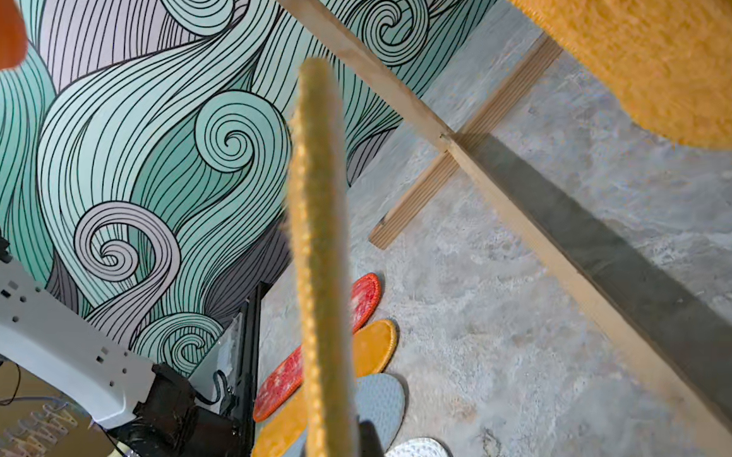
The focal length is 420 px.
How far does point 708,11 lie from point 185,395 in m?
0.550

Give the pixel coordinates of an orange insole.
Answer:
(324, 283)

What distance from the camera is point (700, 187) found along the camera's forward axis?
25.8 cm

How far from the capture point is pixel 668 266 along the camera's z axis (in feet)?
0.819

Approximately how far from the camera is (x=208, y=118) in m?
0.666

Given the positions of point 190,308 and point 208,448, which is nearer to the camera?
point 208,448

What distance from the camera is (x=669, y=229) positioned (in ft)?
0.851

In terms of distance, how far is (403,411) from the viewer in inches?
13.88

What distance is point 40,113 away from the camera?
2.008 feet

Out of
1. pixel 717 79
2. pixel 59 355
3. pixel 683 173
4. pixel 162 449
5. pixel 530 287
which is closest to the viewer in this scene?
pixel 717 79

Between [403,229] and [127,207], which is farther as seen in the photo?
[127,207]

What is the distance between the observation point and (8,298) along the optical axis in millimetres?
374

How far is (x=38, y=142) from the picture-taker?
2.061ft

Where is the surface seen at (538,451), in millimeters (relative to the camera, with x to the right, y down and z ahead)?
(99, 120, 253)

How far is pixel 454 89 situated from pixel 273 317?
1.385 feet

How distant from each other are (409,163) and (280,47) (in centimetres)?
26.9

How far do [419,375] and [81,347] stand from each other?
0.343m

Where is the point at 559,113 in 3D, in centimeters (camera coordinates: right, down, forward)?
(16.9, -9.4, 38.8)
